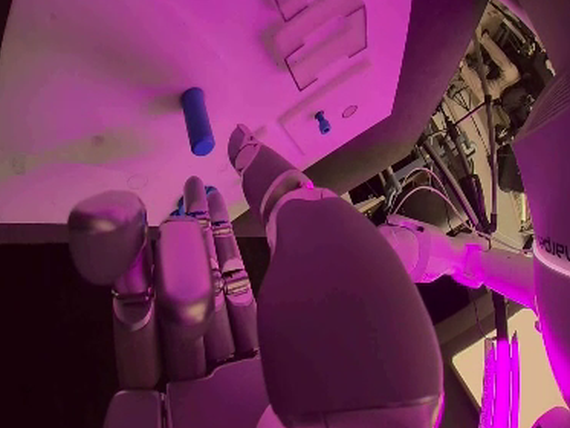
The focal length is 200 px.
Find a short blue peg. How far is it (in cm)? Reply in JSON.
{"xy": [197, 119], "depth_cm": 11.7}
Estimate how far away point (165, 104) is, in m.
0.125
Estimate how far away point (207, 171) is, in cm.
23.3
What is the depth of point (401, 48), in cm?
16.3
